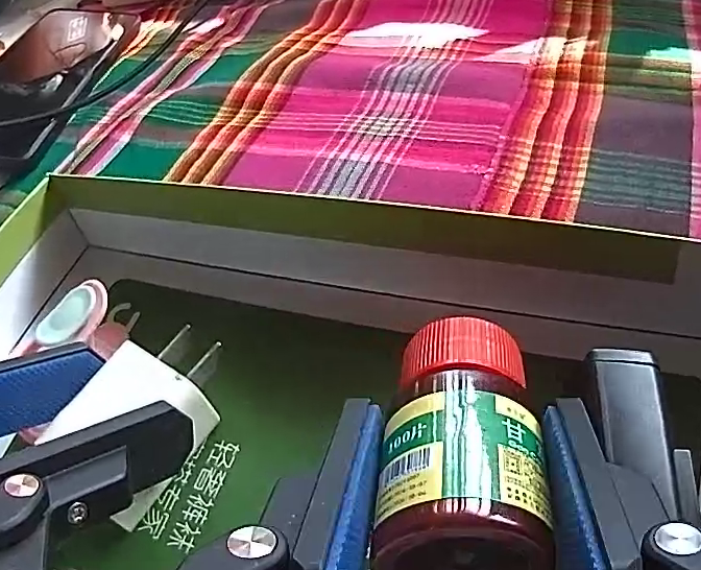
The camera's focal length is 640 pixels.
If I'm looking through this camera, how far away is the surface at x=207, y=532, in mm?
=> approximately 145 millimeters
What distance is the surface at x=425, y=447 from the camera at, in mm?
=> approximately 105 millimeters
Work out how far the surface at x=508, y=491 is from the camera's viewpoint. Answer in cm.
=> approximately 9.5 centimeters
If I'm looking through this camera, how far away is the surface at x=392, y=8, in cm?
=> approximately 31.1 centimeters
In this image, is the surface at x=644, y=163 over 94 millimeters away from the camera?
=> yes
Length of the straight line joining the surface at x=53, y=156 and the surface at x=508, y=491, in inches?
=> approximately 10.9 inches
